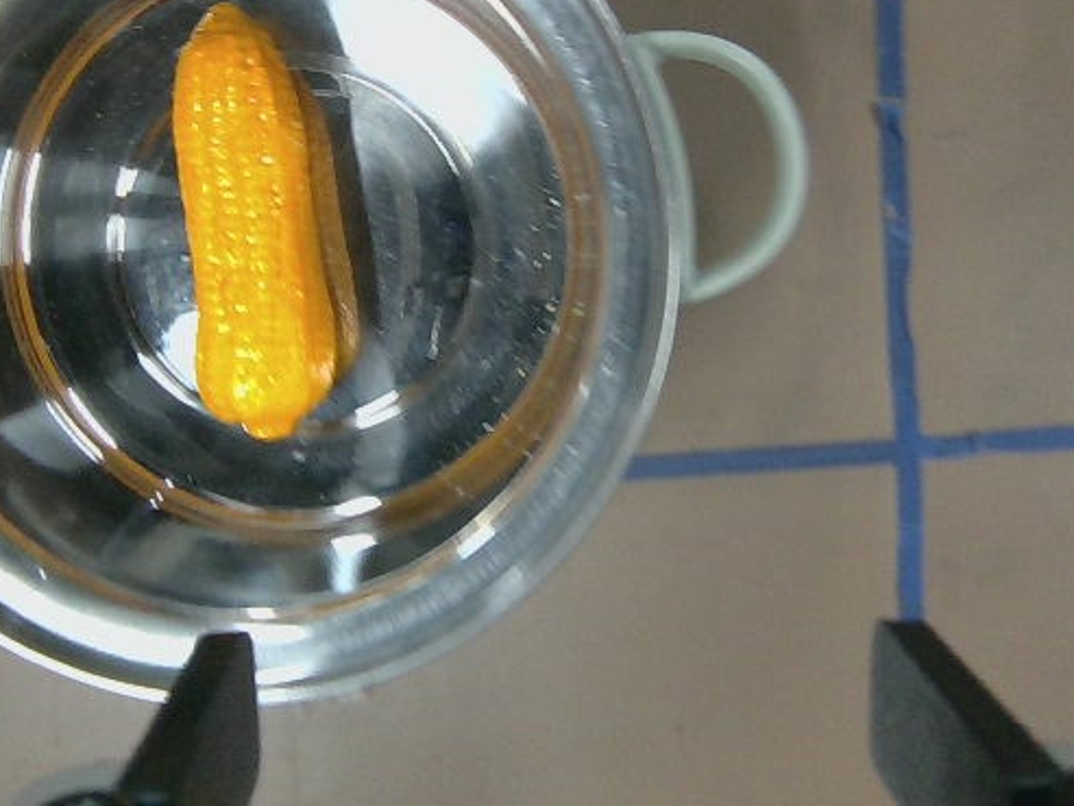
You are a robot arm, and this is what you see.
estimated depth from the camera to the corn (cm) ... 31
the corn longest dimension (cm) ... 13
